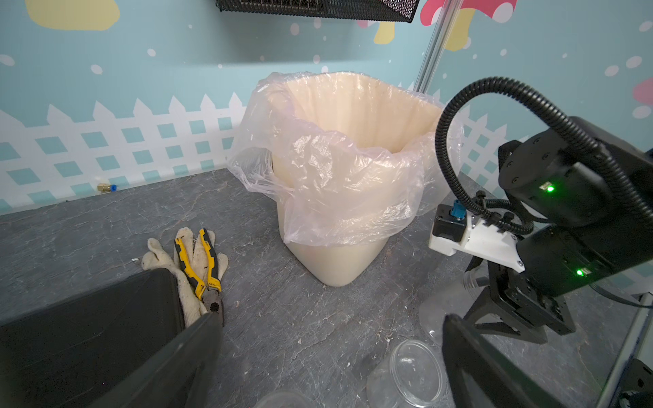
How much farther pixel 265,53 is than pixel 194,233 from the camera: 0.083 meters.
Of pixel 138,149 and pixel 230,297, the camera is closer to pixel 230,297.
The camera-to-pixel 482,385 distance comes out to 0.071 meters.
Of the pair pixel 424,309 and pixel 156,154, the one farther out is pixel 156,154.
